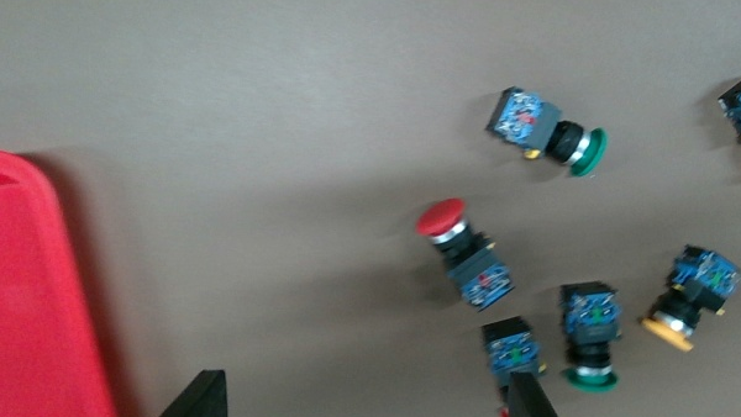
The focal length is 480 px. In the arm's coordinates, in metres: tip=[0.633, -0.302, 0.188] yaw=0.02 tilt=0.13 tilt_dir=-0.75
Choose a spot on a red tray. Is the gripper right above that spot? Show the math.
Red tray: at (56, 400)
Spot straight below the gripper: (360, 239)
Offset right in the picture ≈ -0.226 m
Offset up in the picture ≈ -0.109 m
Picture right, in the arm's axes = (cos(yaw), sin(yaw)) = (cos(0.02), sin(0.02)) = (1.000, 0.020)
Picture up, in the arm's axes = (-sin(yaw), cos(yaw)) = (-0.020, 1.000)
Move = offset right × picture right + offset up × picture up = -0.226 × (1.000, 0.020) + (-0.109) × (-0.020, 1.000) = (-0.224, -0.114) m
Target = tip + move = (0.633, -0.302) + (-0.224, -0.114) = (0.409, -0.416) m
Length of the move = √((-0.224)² + (-0.114)²) = 0.251 m
Lined up (within 0.02 m)? 0.251 ≥ 0.02, so no
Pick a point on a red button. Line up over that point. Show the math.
Red button: at (446, 214)
Spot straight below the gripper: (360, 239)
Offset right in the picture ≈ 0.059 m
Offset up in the picture ≈ 0.023 m
Picture right, in the arm's axes = (cos(yaw), sin(yaw)) = (cos(0.02), sin(0.02)) = (1.000, 0.020)
Picture up, in the arm's axes = (-sin(yaw), cos(yaw)) = (-0.020, 1.000)
Move = offset right × picture right + offset up × picture up = 0.059 × (1.000, 0.020) + 0.023 × (-0.020, 1.000) = (0.059, 0.024) m
Target = tip + move = (0.633, -0.302) + (0.059, 0.024) = (0.692, -0.278) m
Length of the move = √(0.059² + 0.024²) = 0.064 m
Lined up to begin with (within 0.02 m)? 0.064 ≥ 0.02, so no
